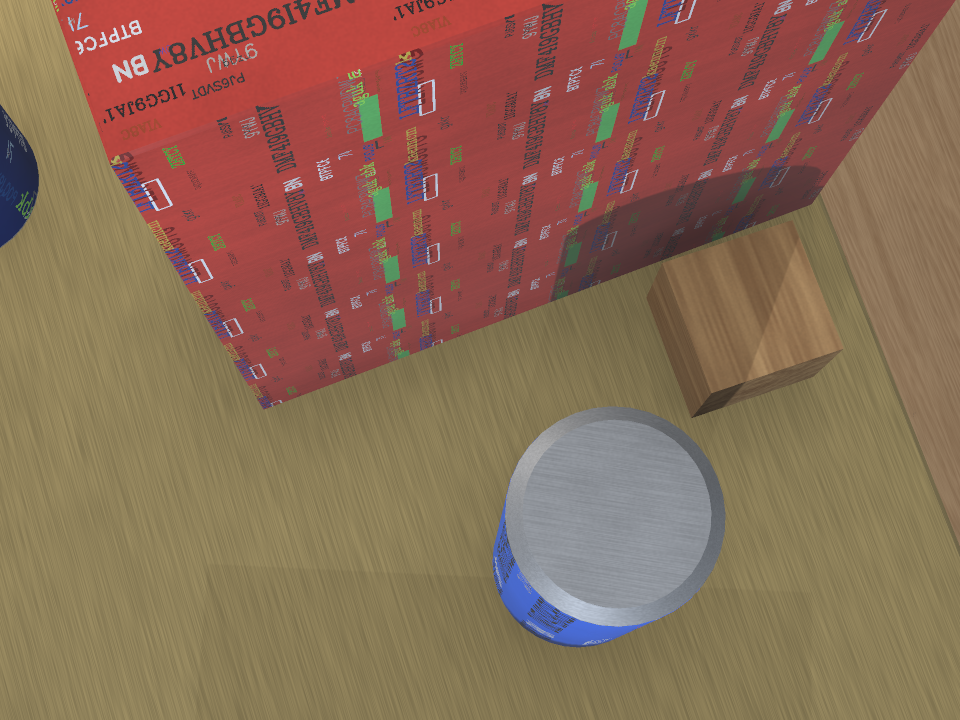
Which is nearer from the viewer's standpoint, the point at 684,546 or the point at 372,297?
the point at 684,546

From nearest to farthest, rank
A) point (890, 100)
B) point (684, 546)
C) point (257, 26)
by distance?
point (257, 26) < point (684, 546) < point (890, 100)

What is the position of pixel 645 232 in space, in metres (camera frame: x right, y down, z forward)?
(0.050, -0.039, 0.493)

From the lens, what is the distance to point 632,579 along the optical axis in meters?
0.38

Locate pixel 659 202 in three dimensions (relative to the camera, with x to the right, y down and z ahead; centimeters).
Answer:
(5.1, -4.5, 46.5)

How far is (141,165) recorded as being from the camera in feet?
0.97

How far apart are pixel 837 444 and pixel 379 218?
212 millimetres

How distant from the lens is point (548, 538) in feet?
1.27

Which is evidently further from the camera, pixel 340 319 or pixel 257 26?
pixel 340 319

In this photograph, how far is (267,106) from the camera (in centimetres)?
29.3

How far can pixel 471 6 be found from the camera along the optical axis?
297mm

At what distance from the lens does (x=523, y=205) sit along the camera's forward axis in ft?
1.36

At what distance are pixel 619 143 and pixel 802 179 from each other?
0.13 meters

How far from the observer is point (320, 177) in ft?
1.11

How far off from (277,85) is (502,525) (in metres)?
0.15

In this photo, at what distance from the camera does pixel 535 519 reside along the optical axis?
38.7 cm

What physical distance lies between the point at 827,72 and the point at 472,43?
137 millimetres
